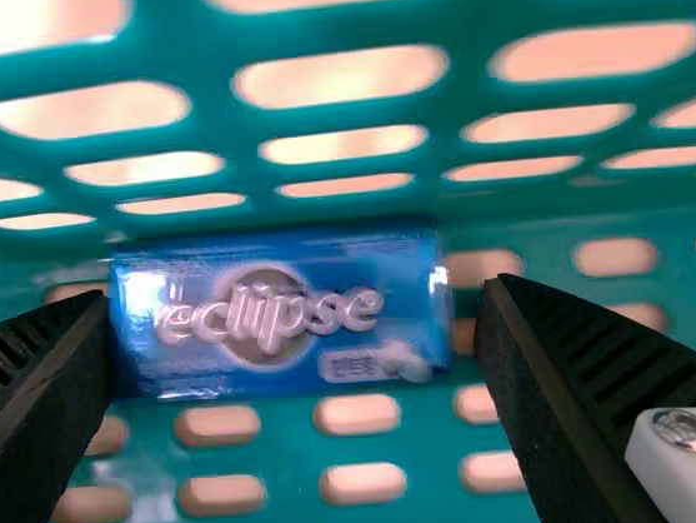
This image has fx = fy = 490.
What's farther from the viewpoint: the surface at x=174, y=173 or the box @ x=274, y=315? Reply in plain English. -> Of the surface at x=174, y=173 and the box @ x=274, y=315, the more distant from the viewpoint is the box @ x=274, y=315.
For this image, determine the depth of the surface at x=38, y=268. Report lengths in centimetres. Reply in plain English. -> The camera sees the surface at x=38, y=268 at a depth of 13.0 cm.
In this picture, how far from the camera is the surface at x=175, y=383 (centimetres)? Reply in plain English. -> The camera's distance to the surface at x=175, y=383 comes out to 10.8 cm.
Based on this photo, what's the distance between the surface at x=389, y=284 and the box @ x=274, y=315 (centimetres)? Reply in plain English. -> Measured point to point, the surface at x=389, y=284 and the box @ x=274, y=315 are 2.6 cm apart.
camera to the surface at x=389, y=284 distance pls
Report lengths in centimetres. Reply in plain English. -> From where the picture was taken, the surface at x=389, y=284 is about 10.8 cm away.
